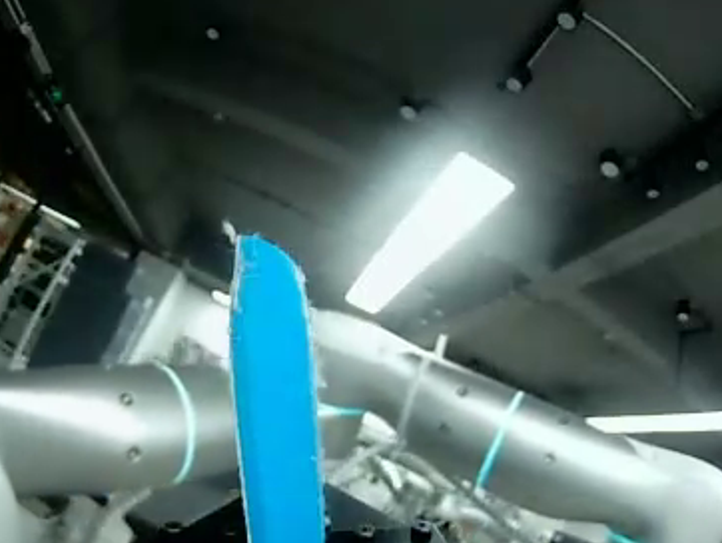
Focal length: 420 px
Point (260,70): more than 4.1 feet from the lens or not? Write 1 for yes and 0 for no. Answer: 1
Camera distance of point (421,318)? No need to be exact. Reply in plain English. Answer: It's 18 feet away.
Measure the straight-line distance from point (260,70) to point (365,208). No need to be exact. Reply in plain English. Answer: I get 5 feet.
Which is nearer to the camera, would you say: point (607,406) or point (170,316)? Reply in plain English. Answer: Closer: point (607,406)
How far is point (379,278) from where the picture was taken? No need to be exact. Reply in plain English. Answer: Maybe 11 feet.
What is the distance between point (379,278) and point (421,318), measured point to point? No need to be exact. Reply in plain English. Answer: I get 7 feet.
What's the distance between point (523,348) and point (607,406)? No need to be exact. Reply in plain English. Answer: About 5 feet, straight-line.
